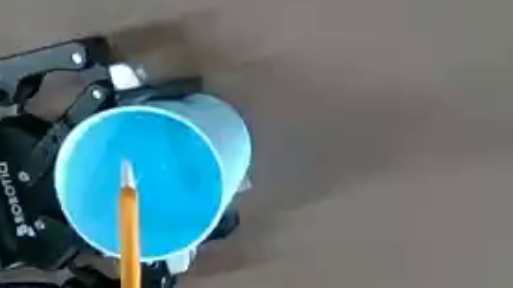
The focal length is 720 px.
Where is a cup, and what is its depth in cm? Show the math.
Position in the image: (188, 147)
Endpoints: (143, 104), (167, 256)
Apparent size = sqrt((167 - 143)^2 + (256 - 104)^2) = 154 px
Real size: about 6.6 cm
Distance = focal length * real size / apparent size = 720 * 6.6 / 154 = 30.9 cm
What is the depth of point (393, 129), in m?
0.353
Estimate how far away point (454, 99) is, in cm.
33.9
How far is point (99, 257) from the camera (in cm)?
38.7
